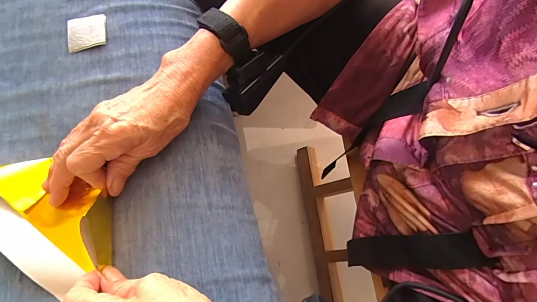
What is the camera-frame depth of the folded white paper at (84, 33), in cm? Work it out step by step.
Edge pixels: (66, 32), (106, 32)
Physical span across the line of sight ~ 4.5 cm
Apparent span = 106 - 66 = 40 px
Focal length ~ 310 px
Depth = focal length * physical span / apparent span = 310 * 4.5 / 40 = 34.9 cm
